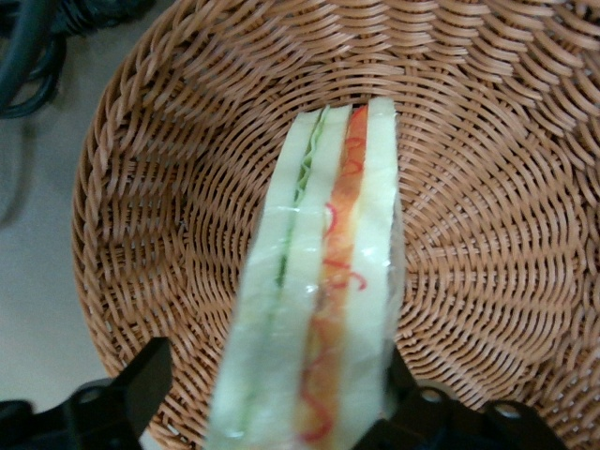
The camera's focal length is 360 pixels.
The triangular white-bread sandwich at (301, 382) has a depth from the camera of eleven centimetres.
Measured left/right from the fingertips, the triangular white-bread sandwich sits one centimetre to the right.
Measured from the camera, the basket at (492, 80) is sixteen centimetres away.
